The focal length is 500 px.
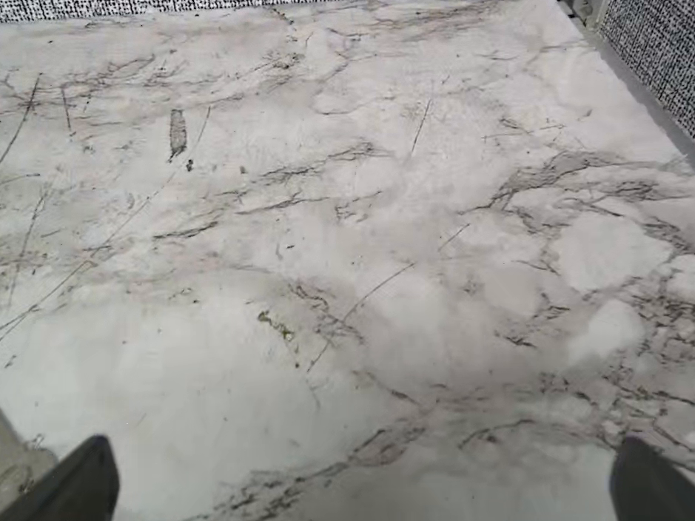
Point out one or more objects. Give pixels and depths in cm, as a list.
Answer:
- key (9,461): 18.9 cm

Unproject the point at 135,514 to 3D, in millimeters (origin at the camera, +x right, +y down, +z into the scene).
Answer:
(-68, 75, 179)

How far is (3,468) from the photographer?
188mm

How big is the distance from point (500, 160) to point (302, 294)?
132 mm

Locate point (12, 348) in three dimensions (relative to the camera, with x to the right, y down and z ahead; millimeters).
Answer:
(-135, 31, 214)

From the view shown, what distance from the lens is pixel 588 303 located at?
0.216m

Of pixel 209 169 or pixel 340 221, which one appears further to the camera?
pixel 209 169

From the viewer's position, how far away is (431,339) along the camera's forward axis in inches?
8.24

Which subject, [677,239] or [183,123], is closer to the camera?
[677,239]

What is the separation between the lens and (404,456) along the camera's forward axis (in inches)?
7.29

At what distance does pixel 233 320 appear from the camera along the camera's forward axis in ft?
0.716

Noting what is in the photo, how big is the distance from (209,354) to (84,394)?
46 mm

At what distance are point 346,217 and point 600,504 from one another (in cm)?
14.8

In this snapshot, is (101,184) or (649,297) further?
(101,184)

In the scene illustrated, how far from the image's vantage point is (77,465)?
0.091 meters

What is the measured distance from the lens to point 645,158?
26.4cm

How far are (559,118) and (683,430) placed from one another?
172mm

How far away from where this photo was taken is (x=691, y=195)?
247 mm
